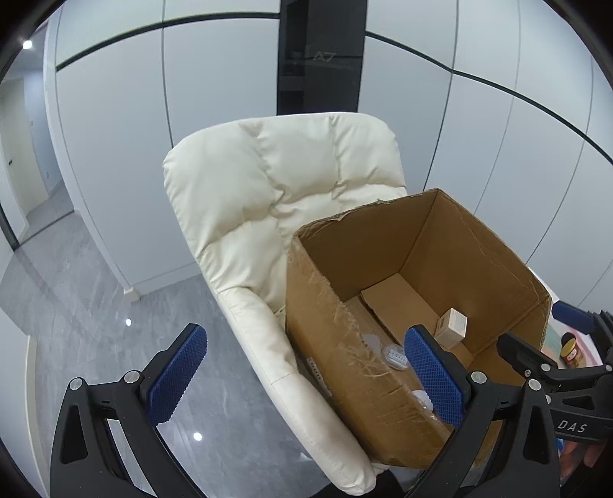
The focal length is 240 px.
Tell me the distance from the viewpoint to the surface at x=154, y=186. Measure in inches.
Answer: Approximately 26.1 inches
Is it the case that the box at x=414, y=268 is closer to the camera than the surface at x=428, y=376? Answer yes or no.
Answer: No
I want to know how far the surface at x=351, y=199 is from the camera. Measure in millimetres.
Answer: Approximately 500 millimetres
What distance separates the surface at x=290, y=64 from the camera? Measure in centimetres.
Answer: Approximately 60.2 centimetres
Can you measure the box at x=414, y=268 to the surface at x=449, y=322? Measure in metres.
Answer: Approximately 0.142 metres
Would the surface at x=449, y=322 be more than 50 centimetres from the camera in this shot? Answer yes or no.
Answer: No
